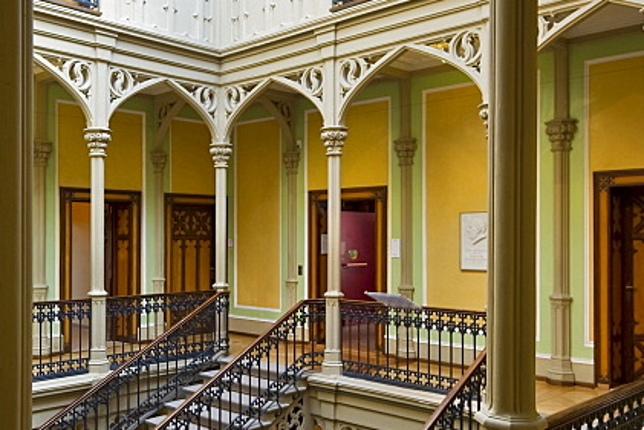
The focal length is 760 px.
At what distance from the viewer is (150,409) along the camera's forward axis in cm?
937

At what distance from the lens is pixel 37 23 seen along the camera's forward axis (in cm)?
861

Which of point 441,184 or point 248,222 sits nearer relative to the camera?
point 441,184

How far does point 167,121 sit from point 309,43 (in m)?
4.02

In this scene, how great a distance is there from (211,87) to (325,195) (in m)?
2.85

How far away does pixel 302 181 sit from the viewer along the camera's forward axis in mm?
13004

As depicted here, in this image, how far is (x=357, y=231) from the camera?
1224cm

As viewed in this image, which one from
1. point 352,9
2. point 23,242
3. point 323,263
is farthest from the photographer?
point 323,263

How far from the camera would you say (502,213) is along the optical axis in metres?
3.20

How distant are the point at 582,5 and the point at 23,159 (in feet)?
23.4

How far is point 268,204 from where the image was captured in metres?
13.4

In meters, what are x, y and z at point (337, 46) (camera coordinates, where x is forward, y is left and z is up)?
(9.61, -0.16, 2.11)

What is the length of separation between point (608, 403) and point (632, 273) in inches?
234

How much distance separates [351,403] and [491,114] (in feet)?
20.7

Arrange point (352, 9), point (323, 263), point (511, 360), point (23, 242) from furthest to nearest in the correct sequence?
point (323, 263)
point (352, 9)
point (511, 360)
point (23, 242)

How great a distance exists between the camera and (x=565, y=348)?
9.82m

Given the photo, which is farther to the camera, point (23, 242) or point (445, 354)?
point (445, 354)

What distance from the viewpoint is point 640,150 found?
9.41 metres

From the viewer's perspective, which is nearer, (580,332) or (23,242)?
(23,242)

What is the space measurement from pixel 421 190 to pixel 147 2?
4.69 metres

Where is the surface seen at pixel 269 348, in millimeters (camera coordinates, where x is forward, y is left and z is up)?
(9399, 672, -1638)

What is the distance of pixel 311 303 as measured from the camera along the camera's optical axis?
968 centimetres

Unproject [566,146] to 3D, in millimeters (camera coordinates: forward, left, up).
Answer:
(9957, -2997, 866)
